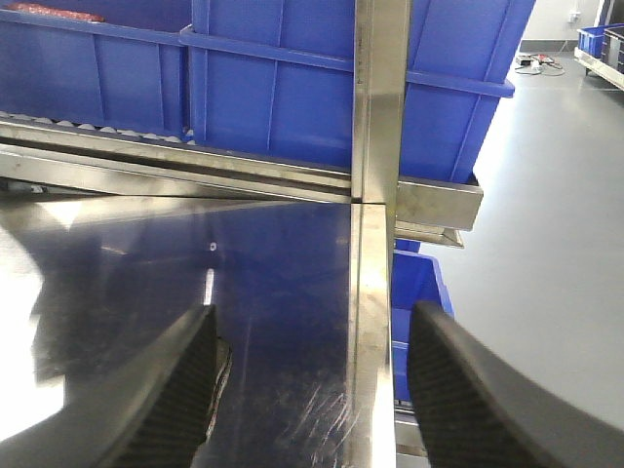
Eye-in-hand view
[INFO] depth to the spot at pixel (529,334): 151.5 cm
[INFO] how much farther the spot at pixel (22,22) is than the spot at pixel (331,439): 35.8 cm
[INFO] camera proximity the spot at pixel (325,451) vs the spot at pixel (365,172): the spot at pixel (325,451)
[INFO] range to the spot at pixel (13,188): 74.5 cm
